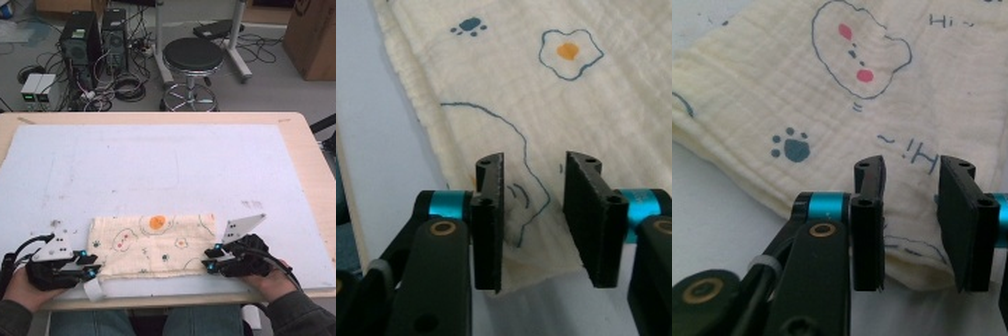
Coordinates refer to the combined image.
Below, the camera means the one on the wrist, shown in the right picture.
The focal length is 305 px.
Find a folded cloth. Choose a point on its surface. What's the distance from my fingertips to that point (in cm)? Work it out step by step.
Where the fingertips would meet: pixel (908, 188), depth: about 11.4 cm
Folded cloth: pixel (865, 105), depth: about 14.1 cm
Ahead = object depth - fingertip depth = 14.1 - 11.4 = 2.7 cm
Right of the fingertips: about -1.7 cm
Down from the fingertips: about -3.6 cm
Straight-line distance = sqrt(ahead^2 + right^2 + down^2) = sqrt(2.7^2 + (-1.7)^2 + (-3.6)^2) = 4.8 cm
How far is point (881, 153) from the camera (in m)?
0.126
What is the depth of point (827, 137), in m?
0.129
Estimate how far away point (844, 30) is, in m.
0.156
